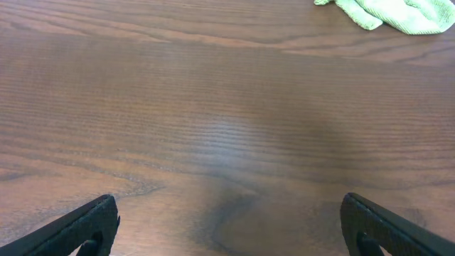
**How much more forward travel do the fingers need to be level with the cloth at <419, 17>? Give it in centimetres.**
26.8 cm.

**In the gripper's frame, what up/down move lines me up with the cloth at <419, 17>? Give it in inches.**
Go 3.1 in up.

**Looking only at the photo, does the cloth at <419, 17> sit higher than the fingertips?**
Yes.

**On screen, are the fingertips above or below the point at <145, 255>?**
In the photo, the fingertips are above the point at <145, 255>.

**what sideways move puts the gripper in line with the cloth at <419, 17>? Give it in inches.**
From here, 10.1 in right.

